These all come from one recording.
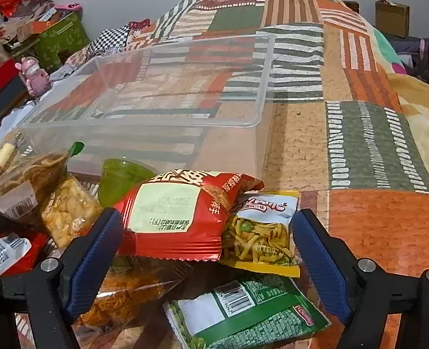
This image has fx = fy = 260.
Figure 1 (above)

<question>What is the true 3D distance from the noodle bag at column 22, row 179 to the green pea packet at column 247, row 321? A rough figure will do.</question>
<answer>About 20 cm</answer>
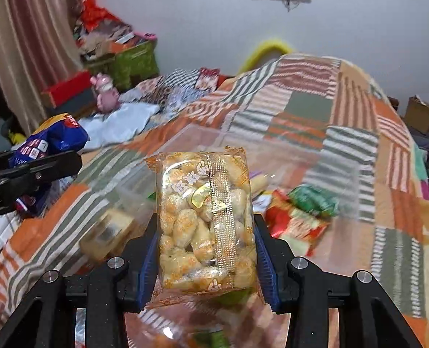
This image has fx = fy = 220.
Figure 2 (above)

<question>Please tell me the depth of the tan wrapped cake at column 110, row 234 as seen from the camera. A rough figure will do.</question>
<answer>About 24 cm</answer>
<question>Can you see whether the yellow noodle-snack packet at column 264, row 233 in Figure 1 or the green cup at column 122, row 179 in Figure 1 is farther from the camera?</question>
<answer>The green cup</answer>
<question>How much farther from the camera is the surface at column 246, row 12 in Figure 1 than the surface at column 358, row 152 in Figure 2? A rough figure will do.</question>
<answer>9 cm</answer>
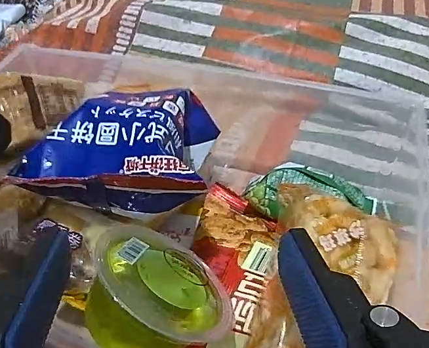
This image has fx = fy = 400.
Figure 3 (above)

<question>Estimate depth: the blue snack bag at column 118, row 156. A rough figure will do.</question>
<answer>About 17 cm</answer>
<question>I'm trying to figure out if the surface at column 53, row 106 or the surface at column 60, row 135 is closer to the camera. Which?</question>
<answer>The surface at column 60, row 135</answer>
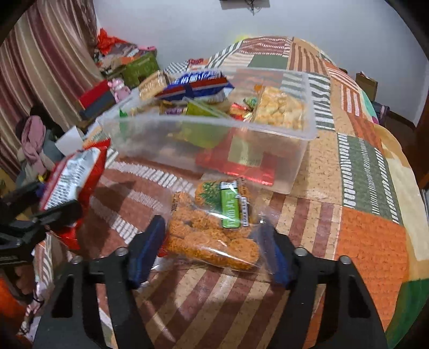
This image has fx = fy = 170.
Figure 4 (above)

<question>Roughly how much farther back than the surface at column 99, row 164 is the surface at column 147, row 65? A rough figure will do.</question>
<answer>About 120 cm</answer>
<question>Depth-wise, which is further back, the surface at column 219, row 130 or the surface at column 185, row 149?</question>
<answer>The surface at column 185, row 149</answer>
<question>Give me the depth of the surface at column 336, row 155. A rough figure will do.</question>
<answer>About 15 cm</answer>
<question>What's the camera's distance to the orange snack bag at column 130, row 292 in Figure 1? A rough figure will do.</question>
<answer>About 12 cm</answer>
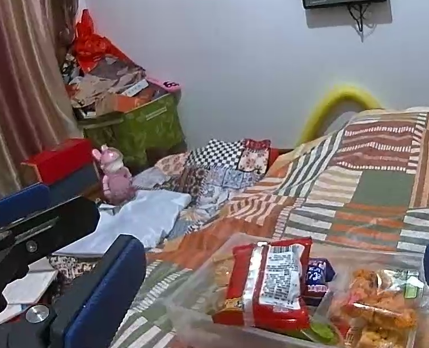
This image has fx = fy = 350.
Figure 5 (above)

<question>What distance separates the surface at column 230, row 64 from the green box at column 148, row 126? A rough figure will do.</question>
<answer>About 55 cm</answer>
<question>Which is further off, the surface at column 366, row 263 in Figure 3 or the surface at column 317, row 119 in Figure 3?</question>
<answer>The surface at column 317, row 119 in Figure 3</answer>
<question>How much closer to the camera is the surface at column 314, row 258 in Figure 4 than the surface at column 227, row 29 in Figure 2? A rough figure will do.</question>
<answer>132 cm</answer>
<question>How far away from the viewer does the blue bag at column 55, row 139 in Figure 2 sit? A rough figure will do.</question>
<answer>About 14 cm</answer>
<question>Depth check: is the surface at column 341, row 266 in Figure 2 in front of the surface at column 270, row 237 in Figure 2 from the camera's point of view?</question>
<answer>Nope</answer>
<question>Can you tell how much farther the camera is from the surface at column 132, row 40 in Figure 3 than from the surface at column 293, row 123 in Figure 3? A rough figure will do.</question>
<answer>About 10 cm</answer>
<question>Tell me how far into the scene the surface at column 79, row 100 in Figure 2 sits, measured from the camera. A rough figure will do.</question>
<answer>About 101 cm</answer>
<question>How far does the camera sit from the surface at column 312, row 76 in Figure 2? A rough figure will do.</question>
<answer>About 55 cm</answer>
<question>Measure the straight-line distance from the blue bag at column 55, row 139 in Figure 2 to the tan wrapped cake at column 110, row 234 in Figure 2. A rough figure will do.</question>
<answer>About 14 cm</answer>
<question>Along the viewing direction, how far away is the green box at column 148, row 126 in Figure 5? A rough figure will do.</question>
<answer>About 185 cm</answer>
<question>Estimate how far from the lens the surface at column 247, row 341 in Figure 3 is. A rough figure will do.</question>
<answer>About 14 cm</answer>
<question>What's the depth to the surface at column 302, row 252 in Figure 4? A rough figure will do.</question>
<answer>About 7 cm</answer>
